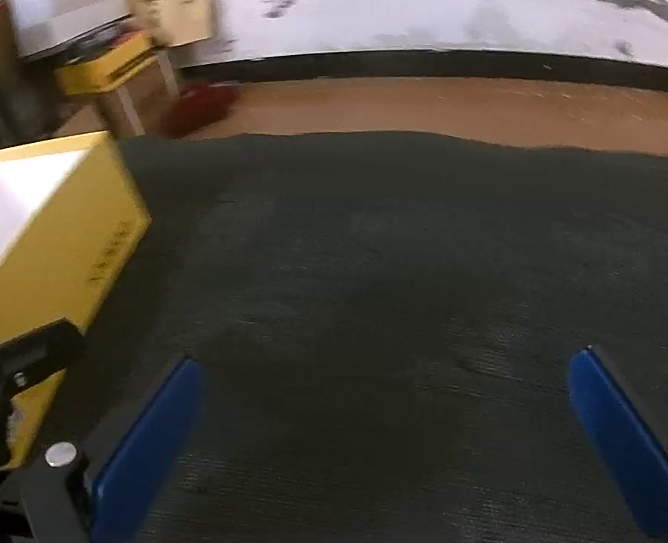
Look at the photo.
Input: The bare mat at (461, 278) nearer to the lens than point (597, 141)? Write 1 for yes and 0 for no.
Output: 1
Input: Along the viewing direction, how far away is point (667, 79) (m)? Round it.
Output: 1.17 m
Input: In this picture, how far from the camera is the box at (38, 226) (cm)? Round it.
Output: 29 cm
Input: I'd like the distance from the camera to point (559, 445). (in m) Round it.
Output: 0.22 m
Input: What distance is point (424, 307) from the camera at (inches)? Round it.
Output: 12 in
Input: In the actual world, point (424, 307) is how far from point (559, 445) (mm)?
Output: 132 mm
